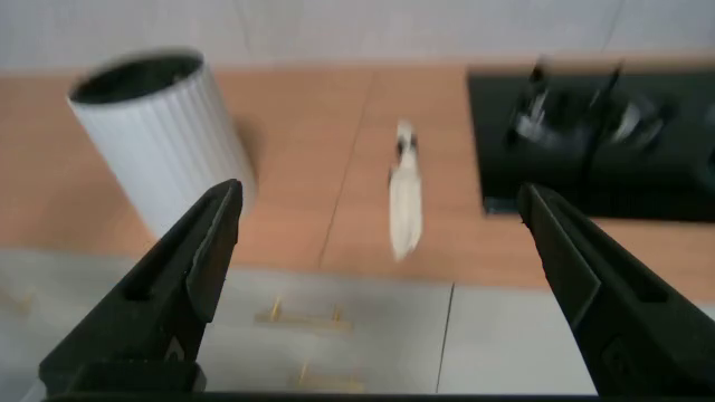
- additional distance the black stove at [604, 145] beyond the ribbed white holder at [161, 141]: 158 mm.
- depth to the wooden counter at [301, 123]: 675 mm.
- range the surface at [475, 257] to the wooden counter at [301, 123]: 401 mm.
- depth diff the surface at [291, 63] - the white knife at [406, 192]: 372 mm.
- line length the ribbed white holder at [161, 141] to the white knife at [406, 192]: 303 mm.
